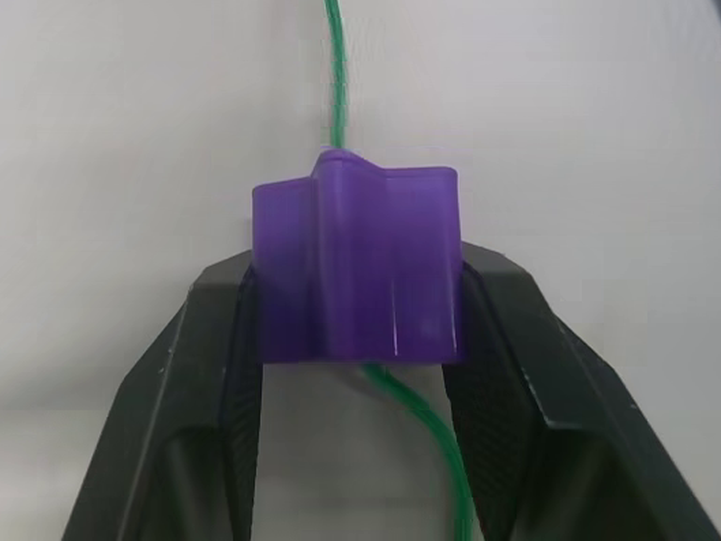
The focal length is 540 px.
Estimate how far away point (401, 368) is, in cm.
9.2
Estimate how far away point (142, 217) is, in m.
0.11
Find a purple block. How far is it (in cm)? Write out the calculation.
Location: (357, 244)
Edge pixels: (254, 256), (461, 256)
Size in pixels = 461 − 254 = 207 px
True size ≈ 3.1 cm
Distance = focal length × true size ÷ size in pixels = 540 × 3.1 ÷ 207 = 8.1 cm
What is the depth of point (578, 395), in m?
0.06
